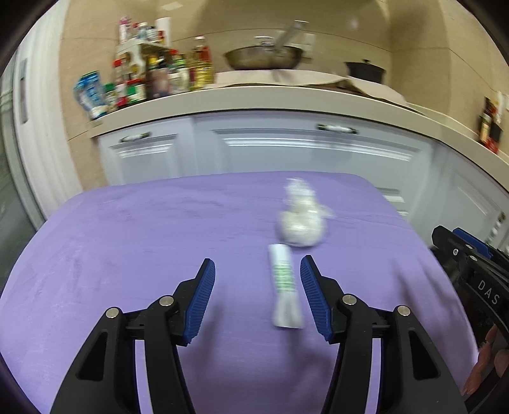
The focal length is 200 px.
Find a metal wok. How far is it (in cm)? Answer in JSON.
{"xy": [264, 57], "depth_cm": 50.4}
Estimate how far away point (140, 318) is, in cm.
6.8
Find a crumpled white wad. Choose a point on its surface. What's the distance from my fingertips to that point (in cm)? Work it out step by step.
Where the fingertips would meet: at (257, 264), depth ~ 13.1 cm
Crumpled white wad: at (301, 223), depth ~ 21.5 cm
Ahead = object depth - fingertip depth = 21.5 - 13.1 = 8.4 cm
Right of the fingertips ~ 4.9 cm
Down from the fingertips ~ -2.4 cm
Straight-line distance = sqrt(ahead**2 + right**2 + down**2) = sqrt(8.4**2 + 4.9**2 + (-2.4)**2) = 10.0 cm
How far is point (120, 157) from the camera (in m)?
0.537
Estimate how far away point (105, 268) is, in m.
0.189
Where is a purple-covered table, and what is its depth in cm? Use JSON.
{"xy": [127, 239], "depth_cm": 23.6}
